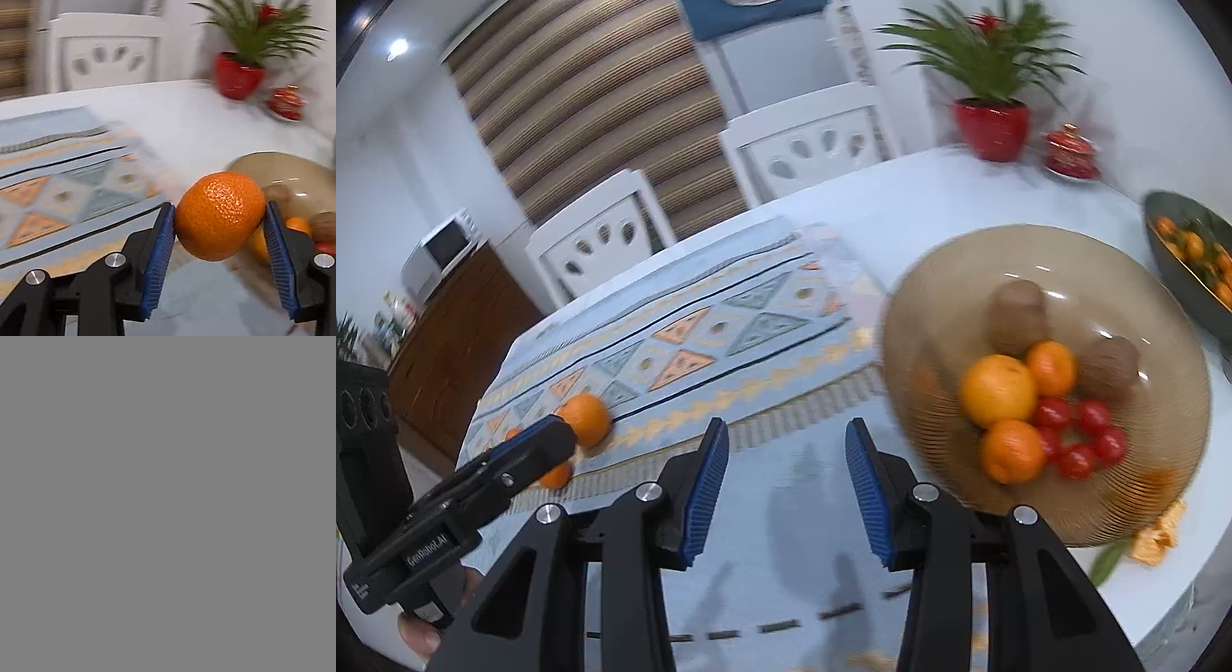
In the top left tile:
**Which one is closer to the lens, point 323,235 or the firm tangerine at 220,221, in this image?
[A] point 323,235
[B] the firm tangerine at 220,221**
B

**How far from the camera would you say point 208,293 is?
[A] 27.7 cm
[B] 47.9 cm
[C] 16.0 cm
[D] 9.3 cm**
A

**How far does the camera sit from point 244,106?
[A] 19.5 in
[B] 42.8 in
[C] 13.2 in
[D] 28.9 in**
D

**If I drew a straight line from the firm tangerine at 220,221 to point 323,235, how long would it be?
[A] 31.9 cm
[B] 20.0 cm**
A

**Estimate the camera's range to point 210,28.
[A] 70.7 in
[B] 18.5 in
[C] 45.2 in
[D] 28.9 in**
D

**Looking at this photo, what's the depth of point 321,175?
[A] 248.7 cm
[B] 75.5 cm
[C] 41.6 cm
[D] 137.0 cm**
C

